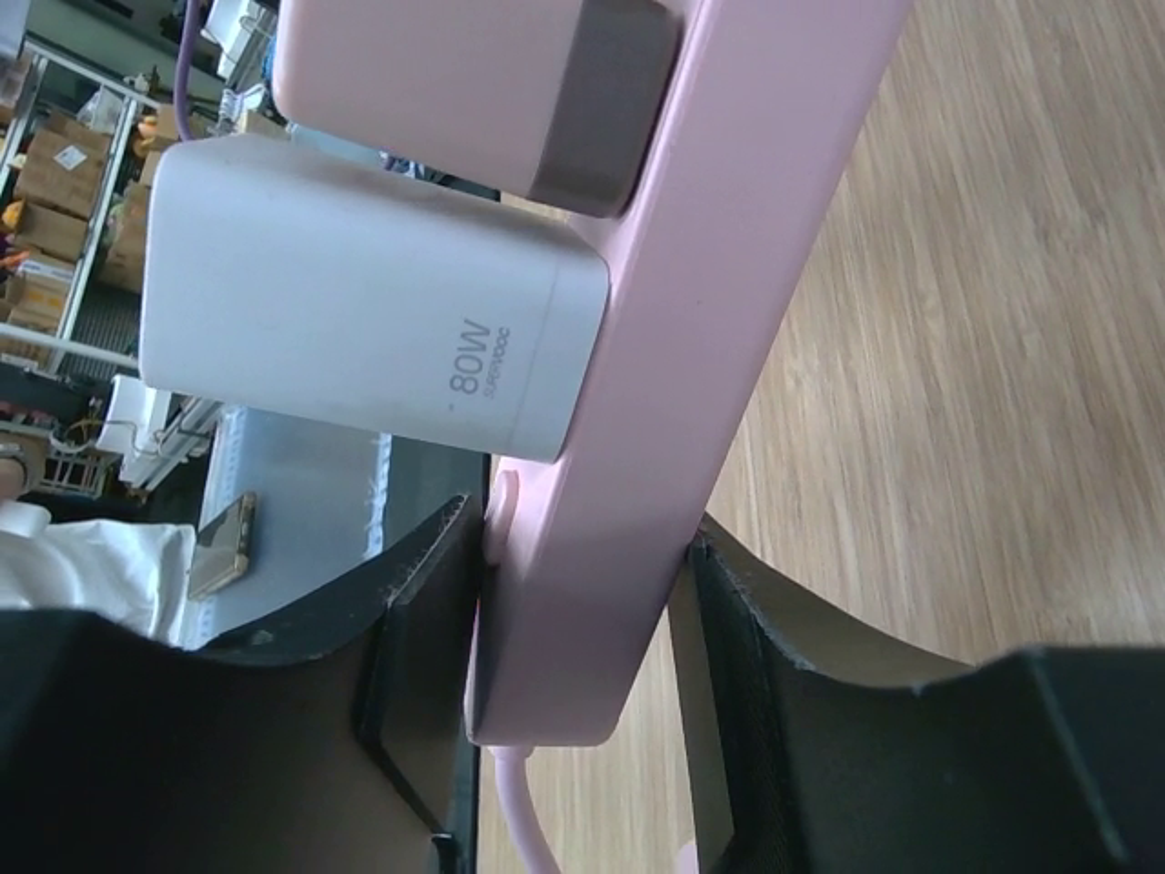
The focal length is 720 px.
**How wide does the white adapter measure, in centimeters? Just the number.**
3.5

**Range to the white adapter, in centimeters? Just the number.**
8.6

**Please estimate the real-world length of the white adapter, taking its longest visible dimension. (in centimeters) Just the number.**
5.4

